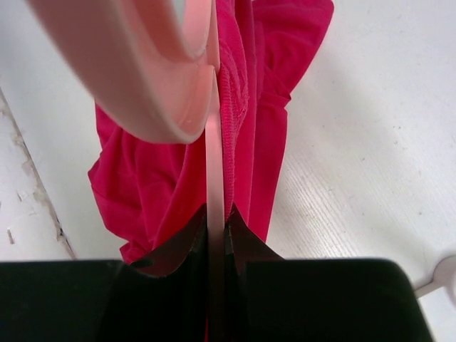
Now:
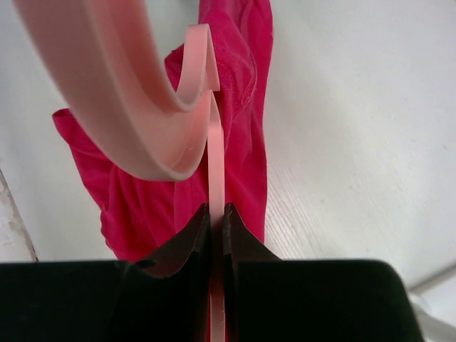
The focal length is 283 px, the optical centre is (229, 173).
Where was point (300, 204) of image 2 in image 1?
[337, 163]
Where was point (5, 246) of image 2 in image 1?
[30, 216]
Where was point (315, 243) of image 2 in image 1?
[357, 206]
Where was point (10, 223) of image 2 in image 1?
[34, 194]
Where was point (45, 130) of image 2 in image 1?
[64, 99]
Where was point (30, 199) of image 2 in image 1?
[52, 169]
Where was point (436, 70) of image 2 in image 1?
out of view
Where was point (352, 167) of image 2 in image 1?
[396, 119]
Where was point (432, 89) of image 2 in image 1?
out of view
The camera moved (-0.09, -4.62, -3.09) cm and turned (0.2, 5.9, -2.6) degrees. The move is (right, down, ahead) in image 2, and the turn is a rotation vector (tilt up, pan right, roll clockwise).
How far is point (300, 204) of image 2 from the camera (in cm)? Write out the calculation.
Same point in image 1: (337, 163)
Lens distortion: small
Without the rotation = (337, 163) rotated by (-0.2, -5.9, 2.6) degrees = (305, 168)
Parallax in y = 168 - 204 = -36 px
Pixels from centre = 168 - 173 = -5 px
Depth = (focal length * move down - pixels from centre * move ahead) / parallax = (283 * (-4.62) - (-5) * (-3.09)) / (-36) = (-1307.46 - 15.45) / (-36) = -1322.91 / (-36) = 36.7 cm
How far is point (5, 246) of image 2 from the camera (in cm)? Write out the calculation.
Same point in image 1: (30, 216)
Lens distortion: small
Without the rotation = (30, 216) rotated by (-0.2, -5.9, 2.6) degrees = (-19, 210)
Parallax in y = 210 - 246 = -36 px
Pixels from centre = 210 - 173 = 37 px
Depth = (focal length * move down - pixels from centre * move ahead) / parallax = (283 * (-4.62) - 37 * (-3.09)) / (-36) = (-1307.46 - (-114.33)) / (-36) = -1193.13 / (-36) = 33.1 cm
